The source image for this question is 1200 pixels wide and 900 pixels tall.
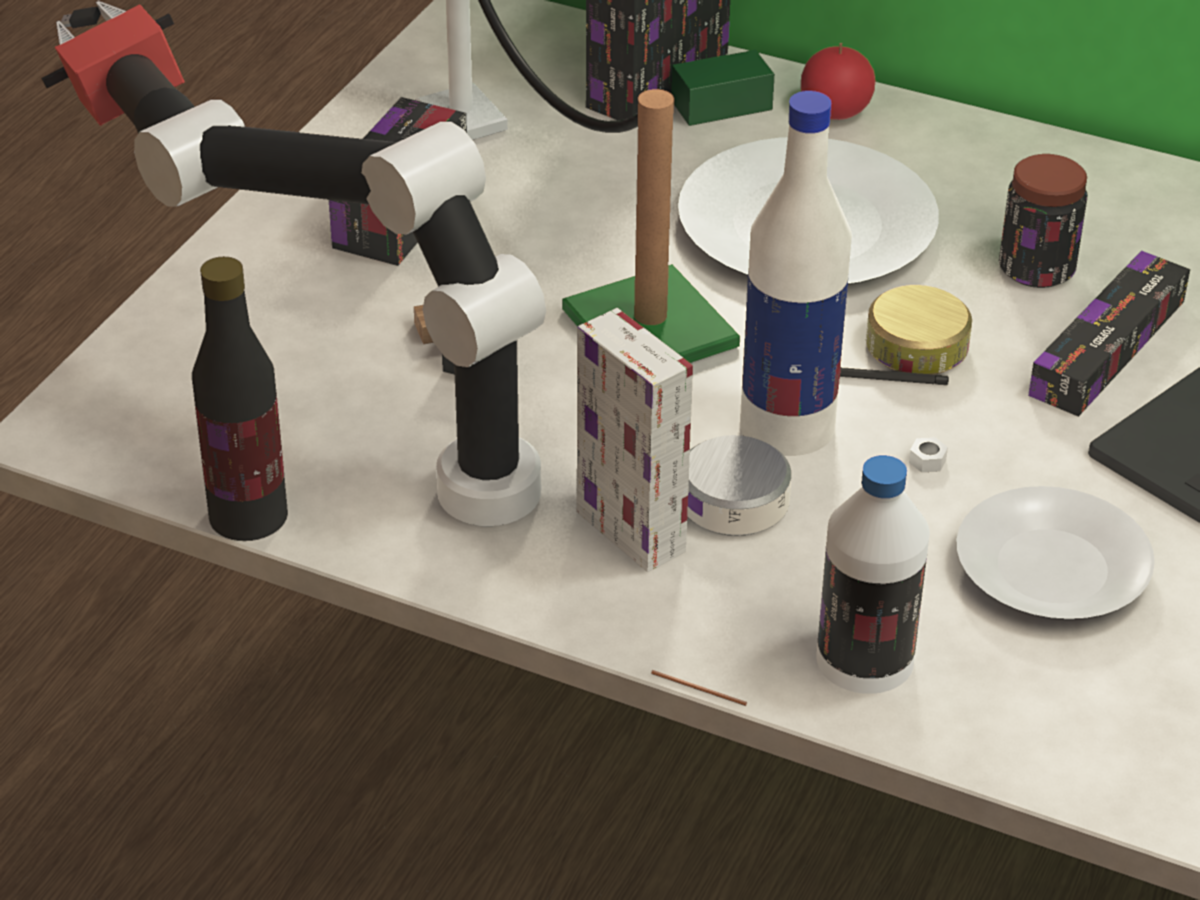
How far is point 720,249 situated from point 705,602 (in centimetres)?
42.5

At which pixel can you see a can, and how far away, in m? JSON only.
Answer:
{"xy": [918, 329], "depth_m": 2.067}

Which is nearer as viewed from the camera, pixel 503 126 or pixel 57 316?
pixel 503 126

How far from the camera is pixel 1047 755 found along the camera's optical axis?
175.6cm

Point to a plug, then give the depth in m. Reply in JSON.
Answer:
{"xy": [82, 17], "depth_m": 2.106}

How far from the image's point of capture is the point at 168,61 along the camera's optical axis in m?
2.030

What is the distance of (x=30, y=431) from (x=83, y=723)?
86.0 centimetres

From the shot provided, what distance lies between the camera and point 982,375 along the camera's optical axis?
2.078 meters

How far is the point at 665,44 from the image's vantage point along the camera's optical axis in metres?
2.349

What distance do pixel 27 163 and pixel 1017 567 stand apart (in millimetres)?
2143

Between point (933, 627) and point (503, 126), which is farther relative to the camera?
point (503, 126)

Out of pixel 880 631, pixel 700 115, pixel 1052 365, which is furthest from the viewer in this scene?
pixel 700 115

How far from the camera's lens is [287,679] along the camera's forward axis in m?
2.860

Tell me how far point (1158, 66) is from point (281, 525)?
92.2 centimetres

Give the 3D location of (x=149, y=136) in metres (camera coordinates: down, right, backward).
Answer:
(-0.232, -0.333, -1.885)

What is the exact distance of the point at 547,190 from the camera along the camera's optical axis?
7.473 feet

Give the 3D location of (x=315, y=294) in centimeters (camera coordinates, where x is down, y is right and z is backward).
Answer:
(-13.1, -24.1, -215.6)

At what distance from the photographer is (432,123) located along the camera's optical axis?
2.222 metres

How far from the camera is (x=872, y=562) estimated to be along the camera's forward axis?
67.74 inches
